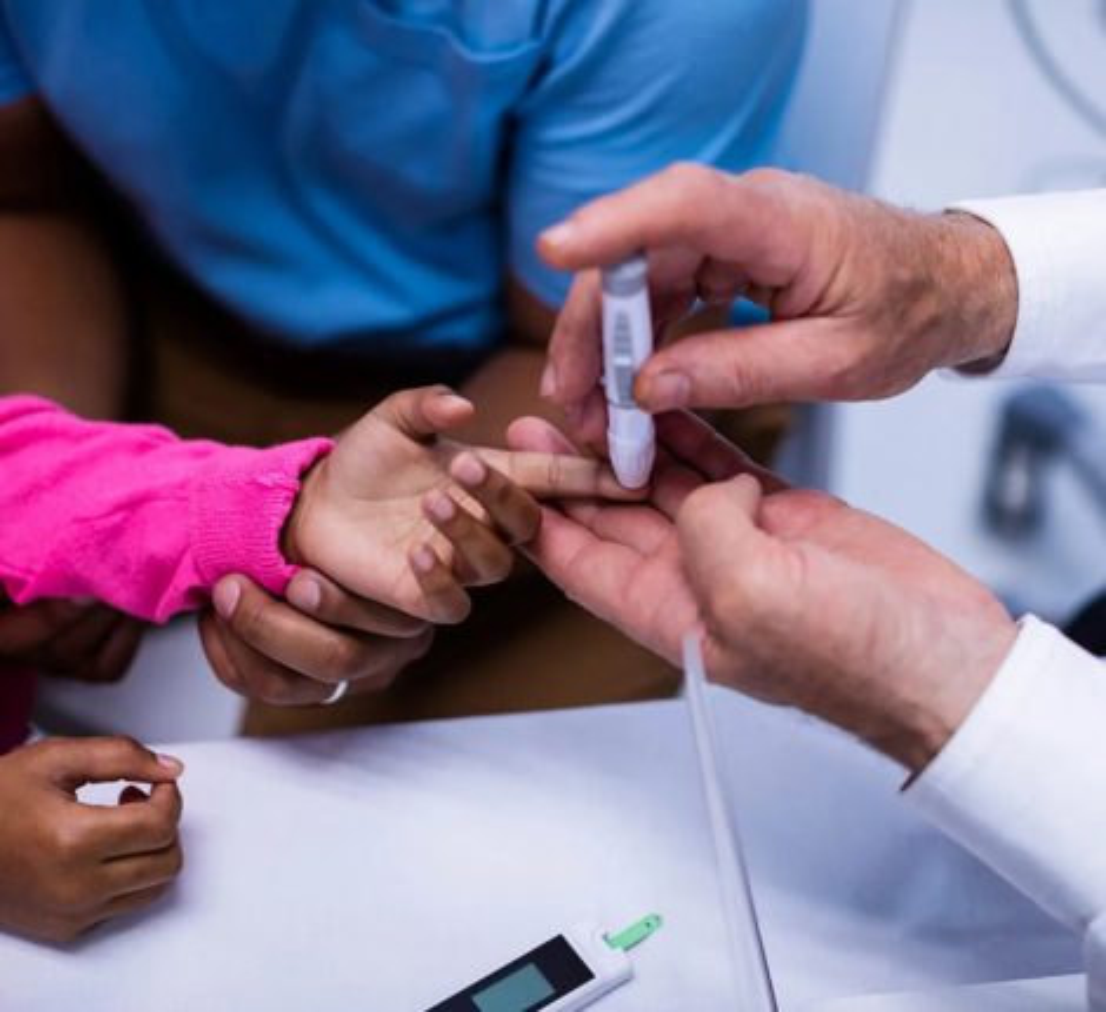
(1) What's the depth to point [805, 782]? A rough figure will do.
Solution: Its depth is about 77 cm.
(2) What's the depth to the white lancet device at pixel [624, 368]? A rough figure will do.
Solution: Its depth is about 67 cm.
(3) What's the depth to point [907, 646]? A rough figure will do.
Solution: Its depth is about 64 cm.
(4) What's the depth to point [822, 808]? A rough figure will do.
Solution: Its depth is about 76 cm.
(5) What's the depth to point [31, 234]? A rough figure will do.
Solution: Its depth is about 97 cm.
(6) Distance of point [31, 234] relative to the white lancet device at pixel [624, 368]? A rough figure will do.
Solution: Approximately 47 cm.
